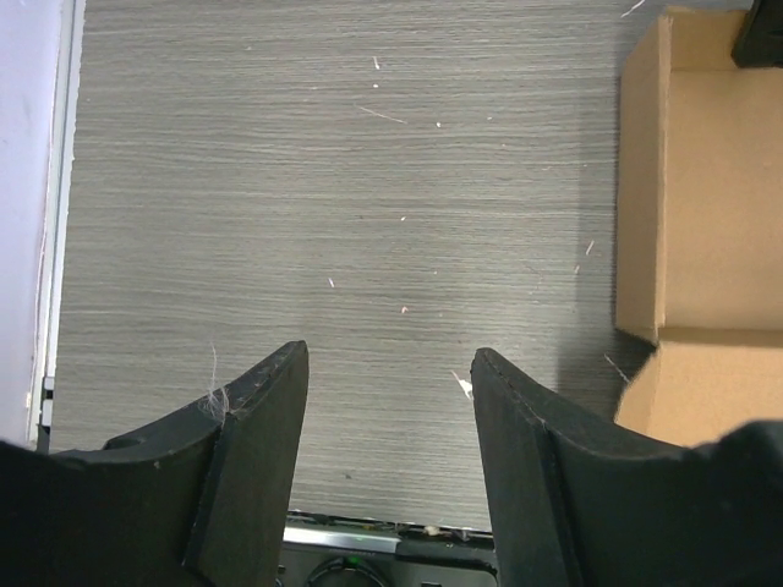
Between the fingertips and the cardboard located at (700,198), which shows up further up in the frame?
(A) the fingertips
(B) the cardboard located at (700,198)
(B)
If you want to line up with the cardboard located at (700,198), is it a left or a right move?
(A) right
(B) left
(A)
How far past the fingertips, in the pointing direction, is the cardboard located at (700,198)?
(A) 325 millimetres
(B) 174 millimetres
(B)
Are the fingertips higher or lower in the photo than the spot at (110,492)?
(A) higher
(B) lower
(A)
